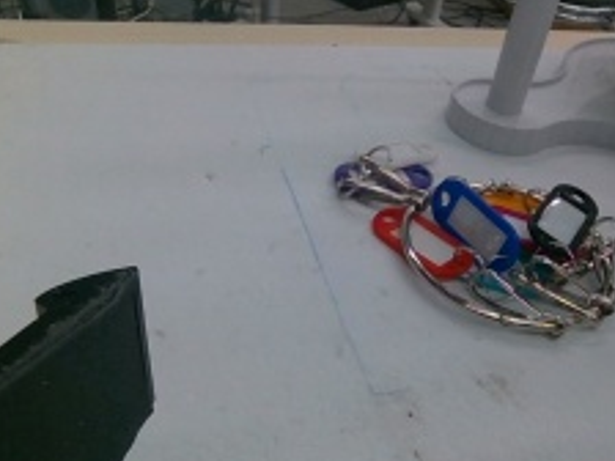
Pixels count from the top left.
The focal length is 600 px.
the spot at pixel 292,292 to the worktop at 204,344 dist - 3.8 cm
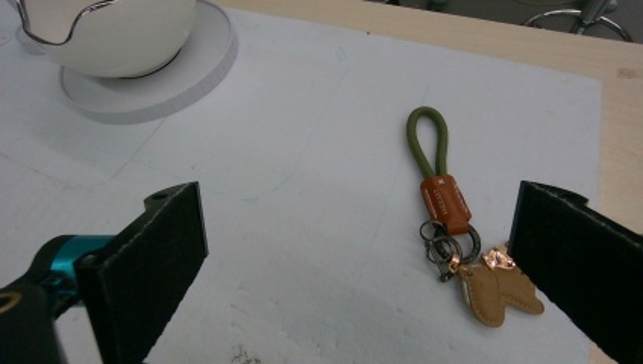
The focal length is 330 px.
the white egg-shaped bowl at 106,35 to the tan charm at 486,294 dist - 29.7 cm
